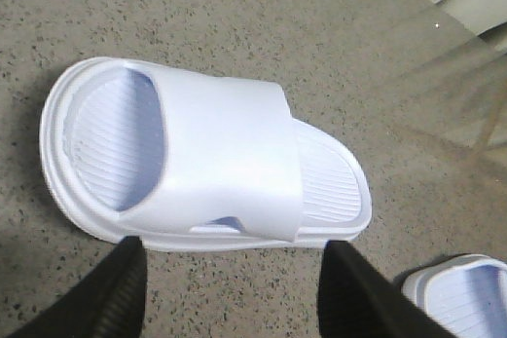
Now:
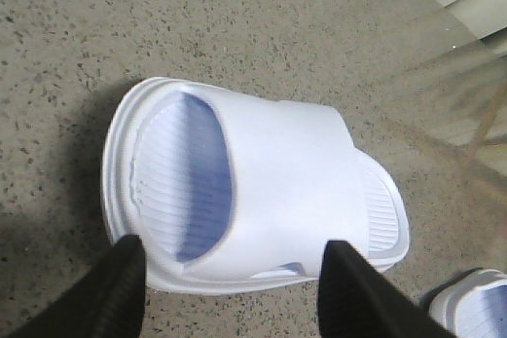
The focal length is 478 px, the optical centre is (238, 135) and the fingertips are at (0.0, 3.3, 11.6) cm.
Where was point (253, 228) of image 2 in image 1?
[184, 182]
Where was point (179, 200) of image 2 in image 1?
[124, 163]
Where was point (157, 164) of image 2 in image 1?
[102, 130]
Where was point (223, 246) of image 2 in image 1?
[154, 197]
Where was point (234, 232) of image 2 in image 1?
[164, 185]
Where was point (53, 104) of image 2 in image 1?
[6, 79]
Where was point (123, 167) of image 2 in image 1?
[57, 126]
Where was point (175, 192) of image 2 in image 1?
[121, 156]
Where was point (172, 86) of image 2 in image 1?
[115, 62]
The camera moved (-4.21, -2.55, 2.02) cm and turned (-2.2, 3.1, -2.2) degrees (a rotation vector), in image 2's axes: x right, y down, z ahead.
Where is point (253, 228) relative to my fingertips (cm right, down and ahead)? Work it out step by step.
Same point in image 1: (184, 182)
Lens distortion: small
Without the rotation = (184, 182) rotated by (2.2, -3.1, 2.2) degrees = (156, 161)
Parallax in x = 156 − 253 = -97 px
Pixels from centre = 156 − 238 = -82 px
Depth = (focal length × move right − pixels from centre × move ahead) ÷ parallax = (478 × (-4.21) − (-82) × 2.02) ÷ (-97) = (-2012.38 − (-165.64)) ÷ (-97) = -1846.74 ÷ (-97) = 19.0 cm
Right of the camera = (x − centre x) × depth ÷ focal length = (253 − 238) × 19.0 ÷ 478 = 0.6 cm
Down from the camera = (y − centre y) × depth ÷ focal length = (228 − 135) × 19.0 ÷ 478 = 3.7 cm
From the fingertips = (right, down, depth) − fingertips = (0.6, 3.7, 19.0) − (0.0, 3.3, 11.6) = (0.6, 0.4, 7.4) cm
Between the fingers? no
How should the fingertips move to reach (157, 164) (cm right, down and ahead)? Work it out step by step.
Same point in image 1: (102, 130)
Lens distortion: small
Without the rotation = (102, 130) rotated by (2.2, -3.1, 2.2) degrees = (74, 106)
Parallax in x = 74 − 157 = -83 px
Pixels from centre = 74 − 238 = -164 px
Depth = (focal length × move right − pixels from centre × move ahead) ÷ parallax = (478 × (-4.21) − (-164) × 2.02) ÷ (-83) = (-2012.38 − (-331.28)) ÷ (-83) = -1681.1 ÷ (-83) = 20.3 cm
Right of the camera = (x − centre x) × depth ÷ focal length = (157 − 238) × 20.3 ÷ 478 = -3.4 cm
Down from the camera = (y − centre y) × depth ÷ focal length = (164 − 135) × 20.3 ÷ 478 = 1.2 cm
From the fingertips = (right, down, depth) − fingertips = (-3.4, 1.2, 20.3) − (0.0, 3.3, 11.6) = (-3.4, -2.1, 8.7) cm
Between the fingers? no
